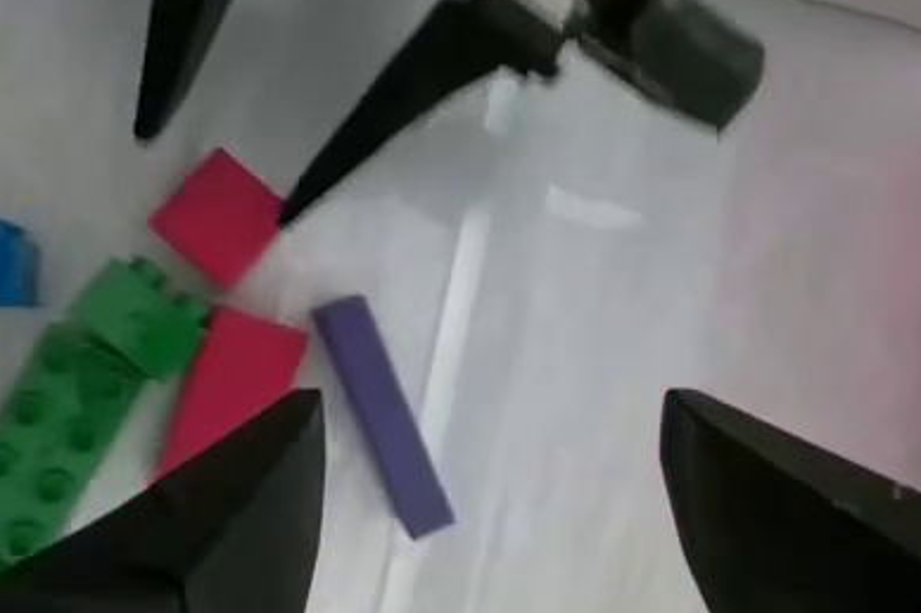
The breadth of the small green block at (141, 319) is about 2.2 centimetres.
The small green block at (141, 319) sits 21.1 centimetres from the camera.
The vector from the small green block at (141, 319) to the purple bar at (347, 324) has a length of 6.1 centimetres.
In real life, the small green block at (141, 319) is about 3.4 centimetres long.
